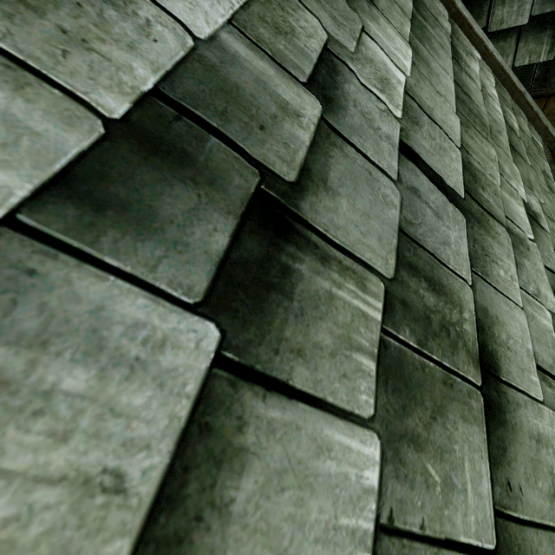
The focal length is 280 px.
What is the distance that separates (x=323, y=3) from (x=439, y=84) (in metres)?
1.73

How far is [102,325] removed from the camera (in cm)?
72

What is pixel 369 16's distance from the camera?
256 centimetres

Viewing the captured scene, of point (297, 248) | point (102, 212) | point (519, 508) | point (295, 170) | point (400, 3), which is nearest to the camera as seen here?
point (102, 212)

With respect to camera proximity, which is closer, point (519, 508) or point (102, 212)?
point (102, 212)

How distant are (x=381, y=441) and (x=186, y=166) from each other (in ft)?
4.16

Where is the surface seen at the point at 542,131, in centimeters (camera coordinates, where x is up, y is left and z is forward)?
(299, -543, 569)

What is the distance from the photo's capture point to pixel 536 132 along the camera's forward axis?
566 cm

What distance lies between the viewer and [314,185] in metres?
1.35

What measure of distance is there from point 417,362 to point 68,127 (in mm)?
1644

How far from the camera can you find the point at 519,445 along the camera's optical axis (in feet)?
5.21

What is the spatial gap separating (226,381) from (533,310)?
283cm

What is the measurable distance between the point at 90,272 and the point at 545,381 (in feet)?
9.56

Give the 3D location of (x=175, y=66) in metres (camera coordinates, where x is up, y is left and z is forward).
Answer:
(0.87, 0.42, 1.14)

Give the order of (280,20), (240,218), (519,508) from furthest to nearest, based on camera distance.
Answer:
(280,20), (519,508), (240,218)

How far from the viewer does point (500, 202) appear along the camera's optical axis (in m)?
2.86

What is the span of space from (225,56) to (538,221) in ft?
13.4

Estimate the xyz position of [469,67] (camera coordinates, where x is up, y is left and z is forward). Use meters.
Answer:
(3.16, -2.89, 4.18)

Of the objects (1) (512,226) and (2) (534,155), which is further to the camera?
(2) (534,155)

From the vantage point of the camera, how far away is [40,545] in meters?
0.55

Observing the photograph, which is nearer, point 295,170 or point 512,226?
point 295,170

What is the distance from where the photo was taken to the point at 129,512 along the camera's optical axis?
25.0 inches

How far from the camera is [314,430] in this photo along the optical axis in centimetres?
94
